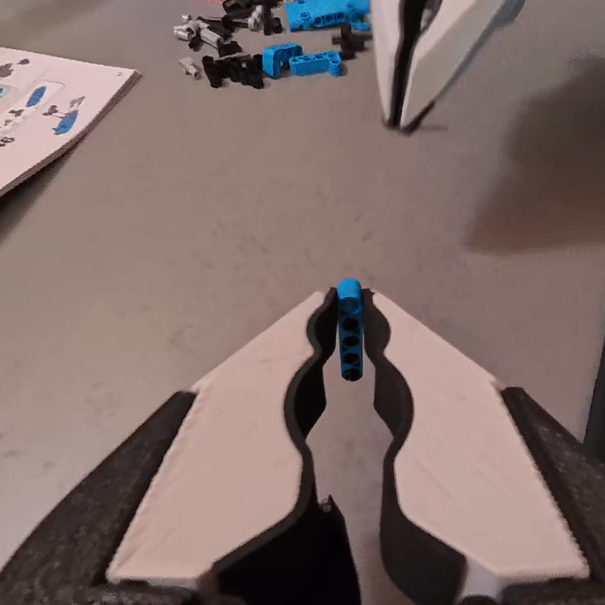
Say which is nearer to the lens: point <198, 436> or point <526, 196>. Point <198, 436>
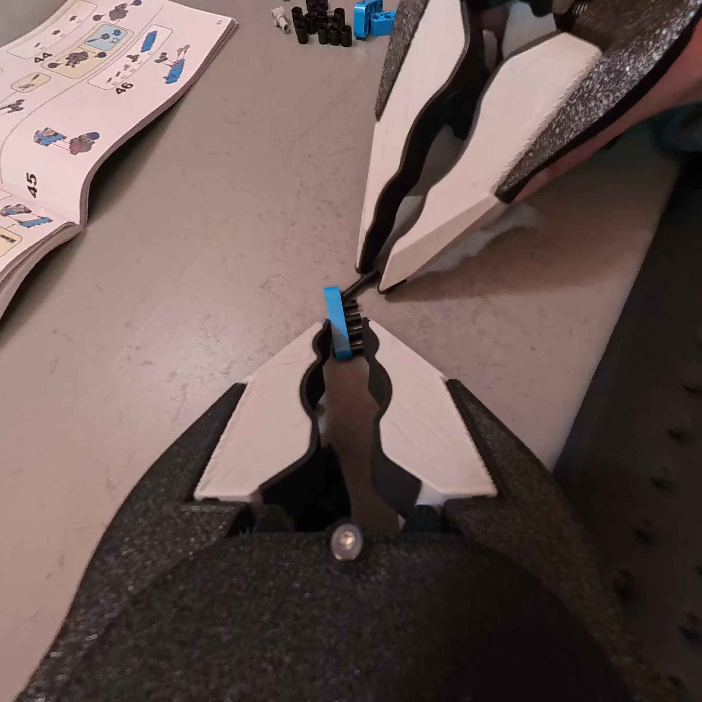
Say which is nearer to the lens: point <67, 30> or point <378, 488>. Point <378, 488>
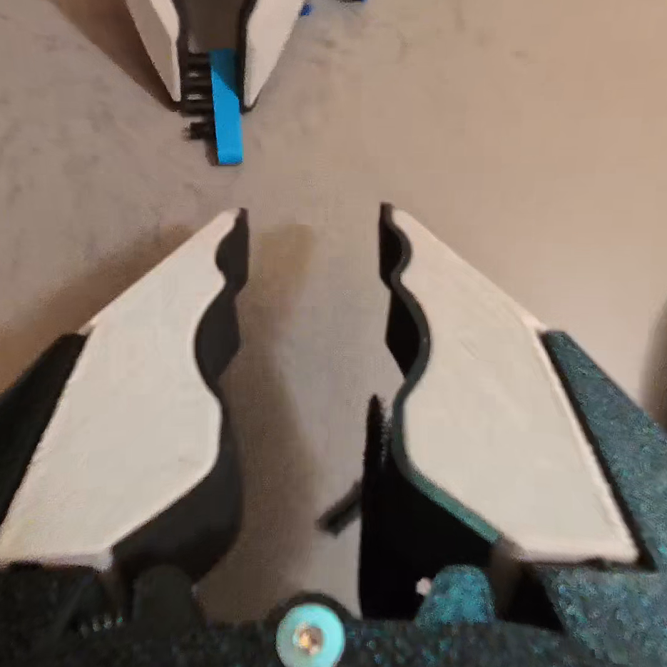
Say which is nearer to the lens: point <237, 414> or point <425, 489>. Point <425, 489>
